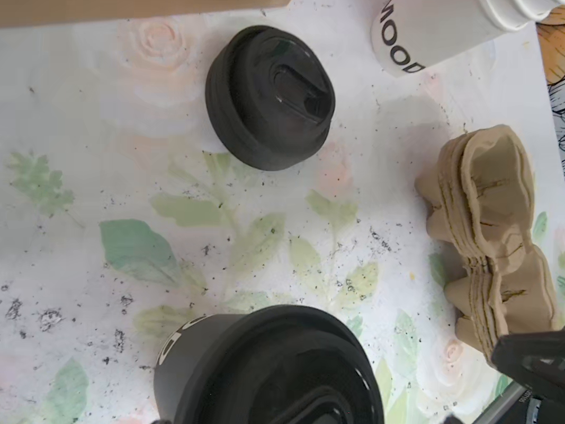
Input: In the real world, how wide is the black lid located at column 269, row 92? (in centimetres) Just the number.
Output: 8.6
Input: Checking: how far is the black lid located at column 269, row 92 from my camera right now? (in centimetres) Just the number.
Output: 22.7
